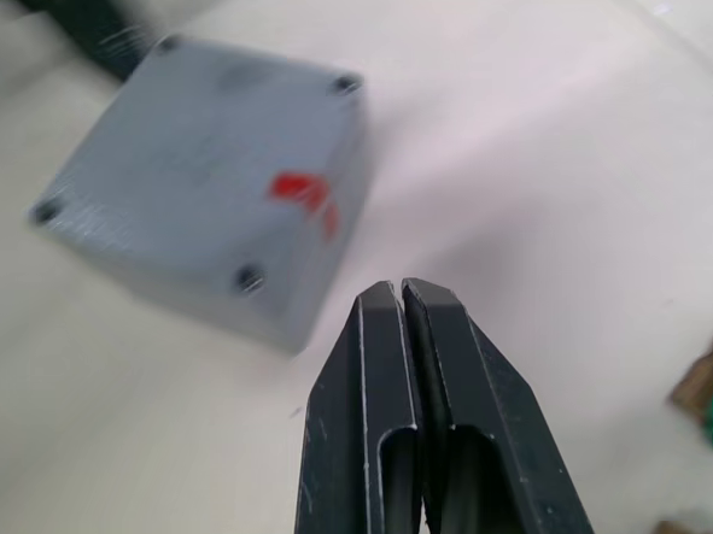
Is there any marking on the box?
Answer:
Yes, there is a red mark near one edge that runs over onto its side.
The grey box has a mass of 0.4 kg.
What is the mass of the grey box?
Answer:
The grey box has a mass of 0.4 kg.
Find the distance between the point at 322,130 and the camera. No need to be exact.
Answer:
13 cm.
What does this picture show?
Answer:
A closed dark gripper points toward a grey box with a screw at each corner of its top, on a pale surface with a few other objects partly in view at the edges.
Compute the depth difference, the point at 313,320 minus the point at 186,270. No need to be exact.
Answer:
4 cm.
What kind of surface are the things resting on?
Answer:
A plain, whitish surface
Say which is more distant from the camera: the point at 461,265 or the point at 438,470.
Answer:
The point at 461,265.
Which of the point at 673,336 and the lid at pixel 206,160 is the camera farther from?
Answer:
The point at 673,336.
